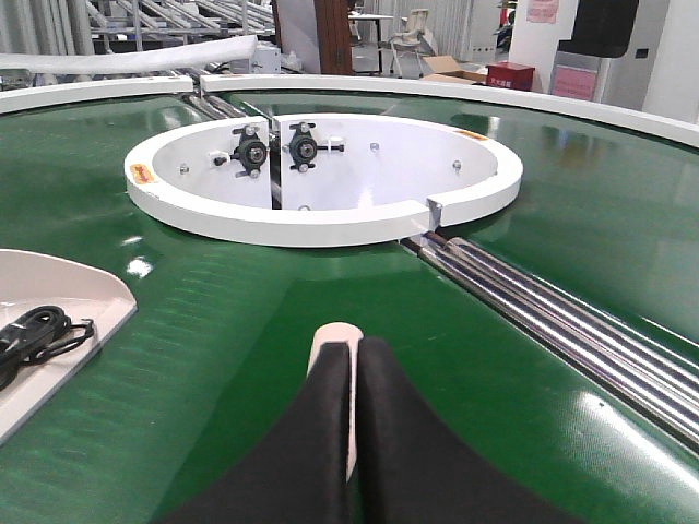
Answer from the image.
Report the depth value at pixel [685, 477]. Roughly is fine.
Approx. 0.36 m.
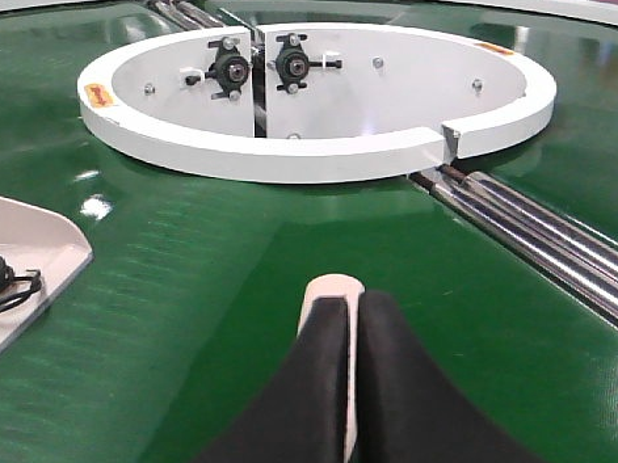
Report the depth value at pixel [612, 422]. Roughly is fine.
Approx. 0.39 m.
